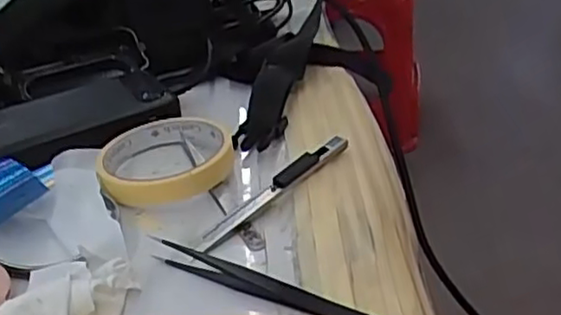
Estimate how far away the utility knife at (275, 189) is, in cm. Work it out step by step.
Opposite edges: (196, 248), (342, 138)
Real size parallel to the image plane ~ 10.9 cm
Size in pixels = sqrt((342 - 196)**2 + (248 - 138)**2) = 183 px
Focal length ~ 660 px
Distance = focal length * real size / size in pixels = 660 * 10.9 / 183 = 39.3 cm
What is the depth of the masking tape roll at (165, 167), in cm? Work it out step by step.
Opposite edges: (96, 174), (234, 148)
Real size parallel to the image plane ~ 9.1 cm
Size in pixels = sqrt((234 - 96)**2 + (174 - 148)**2) = 140 px
Distance = focal length * real size / size in pixels = 660 * 9.1 / 140 = 42.9 cm
